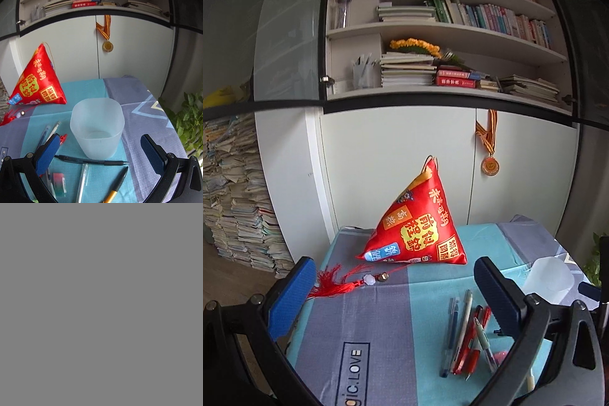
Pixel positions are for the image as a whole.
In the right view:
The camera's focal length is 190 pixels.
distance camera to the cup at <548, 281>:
204 millimeters
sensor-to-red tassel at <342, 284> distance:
311 millimeters
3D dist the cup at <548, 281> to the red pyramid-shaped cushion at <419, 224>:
230 millimeters
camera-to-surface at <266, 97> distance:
289 millimeters
